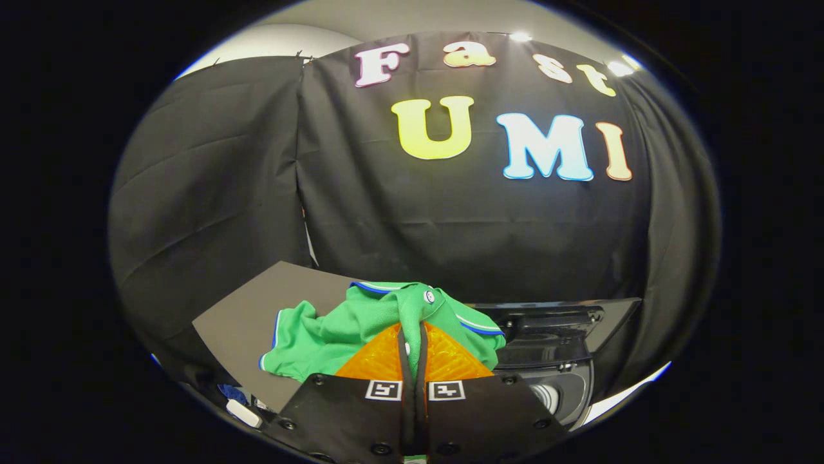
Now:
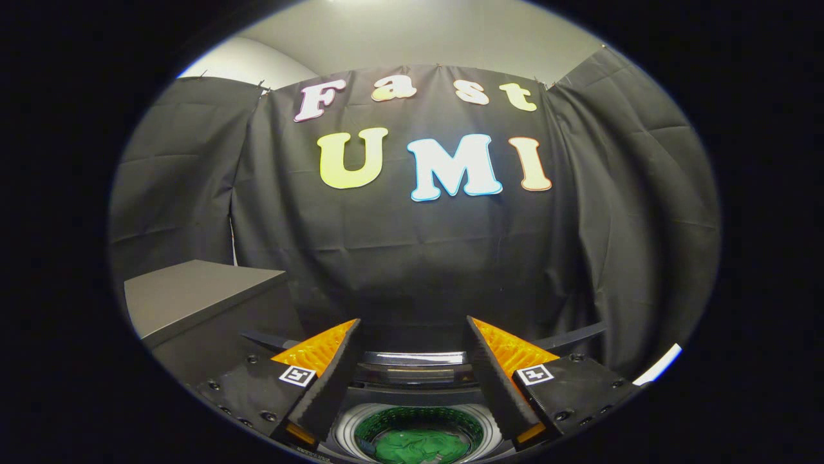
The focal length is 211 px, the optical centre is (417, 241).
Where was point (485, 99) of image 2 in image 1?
[568, 78]
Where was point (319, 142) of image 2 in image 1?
[394, 108]
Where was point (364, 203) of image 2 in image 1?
[453, 176]
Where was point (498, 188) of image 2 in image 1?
[590, 175]
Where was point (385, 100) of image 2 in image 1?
[462, 66]
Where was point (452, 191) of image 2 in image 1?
[545, 172]
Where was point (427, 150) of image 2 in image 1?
[519, 125]
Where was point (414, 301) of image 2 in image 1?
[497, 276]
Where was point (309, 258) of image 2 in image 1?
[393, 231]
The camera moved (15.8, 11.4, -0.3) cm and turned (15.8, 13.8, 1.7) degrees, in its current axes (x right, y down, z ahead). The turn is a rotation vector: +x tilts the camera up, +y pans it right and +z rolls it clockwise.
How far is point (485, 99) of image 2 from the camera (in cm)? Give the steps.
Match in image 1: (568, 78)
Lens distortion: too large to triangulate
Depth by eye ≈ 74.2 cm
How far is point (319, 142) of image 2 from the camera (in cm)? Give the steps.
Match in image 1: (394, 108)
Lens distortion: too large to triangulate
Depth by eye ≈ 79.9 cm
